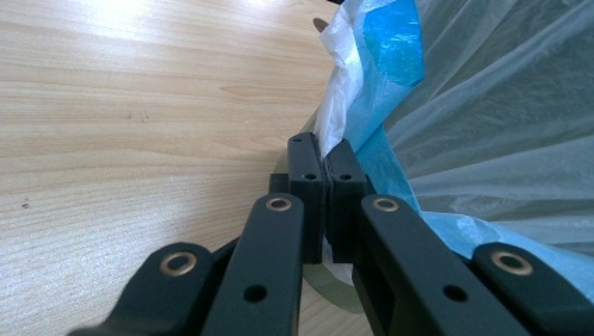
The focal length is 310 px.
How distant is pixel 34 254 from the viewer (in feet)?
0.47

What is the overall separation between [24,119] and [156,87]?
8.3 cm

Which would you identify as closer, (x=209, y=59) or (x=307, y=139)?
(x=307, y=139)

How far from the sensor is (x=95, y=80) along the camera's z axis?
0.20 m

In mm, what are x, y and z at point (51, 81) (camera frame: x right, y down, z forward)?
(-153, -54, 187)

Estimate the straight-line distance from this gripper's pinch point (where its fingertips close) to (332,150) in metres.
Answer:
0.008

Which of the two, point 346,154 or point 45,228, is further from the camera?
point 45,228

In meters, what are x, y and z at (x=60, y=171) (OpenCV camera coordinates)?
(-0.129, 0.002, 0.165)

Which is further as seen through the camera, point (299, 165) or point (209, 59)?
point (209, 59)

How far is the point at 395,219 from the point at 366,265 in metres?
0.02

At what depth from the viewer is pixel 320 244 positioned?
91mm

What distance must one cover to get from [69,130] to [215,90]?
115 mm

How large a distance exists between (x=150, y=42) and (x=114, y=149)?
111 mm

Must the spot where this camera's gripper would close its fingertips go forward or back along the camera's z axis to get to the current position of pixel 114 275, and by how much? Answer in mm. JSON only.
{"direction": "forward", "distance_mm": 47}

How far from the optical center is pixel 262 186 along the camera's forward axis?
0.775ft

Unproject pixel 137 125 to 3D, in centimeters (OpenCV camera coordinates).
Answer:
(-10.8, -2.9, 20.5)

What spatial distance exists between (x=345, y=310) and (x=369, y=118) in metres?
0.16

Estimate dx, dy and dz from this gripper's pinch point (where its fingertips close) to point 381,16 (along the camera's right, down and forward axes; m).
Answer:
(0.026, -0.050, 0.002)

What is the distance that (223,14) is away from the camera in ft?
1.07

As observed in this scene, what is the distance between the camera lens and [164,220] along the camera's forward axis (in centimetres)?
18.3

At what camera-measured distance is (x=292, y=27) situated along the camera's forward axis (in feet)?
1.31

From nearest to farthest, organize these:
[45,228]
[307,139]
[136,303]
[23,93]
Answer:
[136,303] < [307,139] < [45,228] < [23,93]

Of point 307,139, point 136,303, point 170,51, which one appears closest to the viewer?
point 136,303

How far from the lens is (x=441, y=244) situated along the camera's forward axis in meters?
0.06

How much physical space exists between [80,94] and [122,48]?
5.8 cm

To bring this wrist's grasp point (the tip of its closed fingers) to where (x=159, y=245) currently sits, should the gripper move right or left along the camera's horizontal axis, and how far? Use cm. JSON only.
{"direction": "left", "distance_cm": 8.4}

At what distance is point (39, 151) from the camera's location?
165mm
